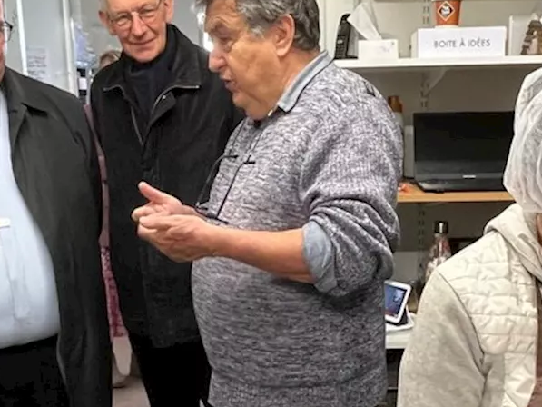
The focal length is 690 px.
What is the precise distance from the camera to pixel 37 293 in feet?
5.23

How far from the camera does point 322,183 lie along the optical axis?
1164 mm

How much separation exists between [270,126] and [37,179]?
63cm

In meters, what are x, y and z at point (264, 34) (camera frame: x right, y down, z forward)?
(-0.01, -0.30, 1.25)

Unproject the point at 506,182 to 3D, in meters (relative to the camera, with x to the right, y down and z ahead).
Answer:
(0.33, -0.03, 0.95)

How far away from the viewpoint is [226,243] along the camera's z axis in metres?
1.16

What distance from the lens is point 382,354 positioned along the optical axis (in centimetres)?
136

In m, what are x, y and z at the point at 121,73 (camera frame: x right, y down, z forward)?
(-0.41, -0.36, 1.92)

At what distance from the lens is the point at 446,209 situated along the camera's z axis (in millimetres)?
2379

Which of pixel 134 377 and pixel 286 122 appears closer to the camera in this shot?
pixel 286 122

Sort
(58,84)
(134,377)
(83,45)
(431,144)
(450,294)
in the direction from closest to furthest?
(450,294)
(431,144)
(134,377)
(58,84)
(83,45)

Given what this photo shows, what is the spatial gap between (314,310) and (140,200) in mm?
816

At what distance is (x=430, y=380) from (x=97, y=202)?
1.13 meters

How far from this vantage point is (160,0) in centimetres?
187

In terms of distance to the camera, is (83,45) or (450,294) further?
(83,45)

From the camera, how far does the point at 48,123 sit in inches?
66.5

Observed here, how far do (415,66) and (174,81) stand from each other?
2.28ft

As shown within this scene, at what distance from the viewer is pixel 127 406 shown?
332cm

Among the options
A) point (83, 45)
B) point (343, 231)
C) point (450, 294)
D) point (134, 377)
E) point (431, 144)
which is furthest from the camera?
point (83, 45)

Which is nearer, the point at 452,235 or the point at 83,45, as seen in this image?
the point at 452,235

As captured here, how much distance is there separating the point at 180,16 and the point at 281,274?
6562 mm

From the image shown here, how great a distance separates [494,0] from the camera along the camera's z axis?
228 cm

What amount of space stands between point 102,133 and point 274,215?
0.88 m
